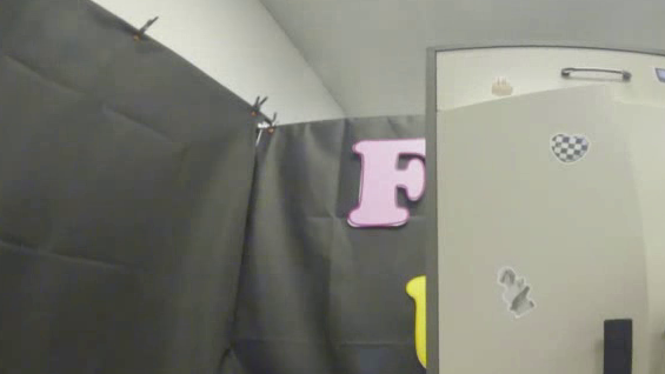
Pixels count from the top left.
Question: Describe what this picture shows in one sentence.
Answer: Dark fabric sheets are clipped up like walls, with a pink letter F and part of a yellow shape on one of them, beside a pale panel with stickers on it.

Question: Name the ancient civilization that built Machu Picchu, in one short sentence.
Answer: The Inca built Machu Picchu.

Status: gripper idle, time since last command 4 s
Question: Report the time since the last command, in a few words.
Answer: 4 s

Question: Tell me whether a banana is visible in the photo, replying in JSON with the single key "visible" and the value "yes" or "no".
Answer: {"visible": "no"}

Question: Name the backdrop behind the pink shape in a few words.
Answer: Dark grey fabric sheet

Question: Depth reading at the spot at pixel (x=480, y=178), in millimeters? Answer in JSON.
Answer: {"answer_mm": 480}

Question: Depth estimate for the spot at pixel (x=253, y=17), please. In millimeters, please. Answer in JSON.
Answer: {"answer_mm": 2274}

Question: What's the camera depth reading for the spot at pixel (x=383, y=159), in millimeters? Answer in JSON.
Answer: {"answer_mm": 1263}

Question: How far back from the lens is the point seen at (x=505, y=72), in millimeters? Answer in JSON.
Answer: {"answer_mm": 584}

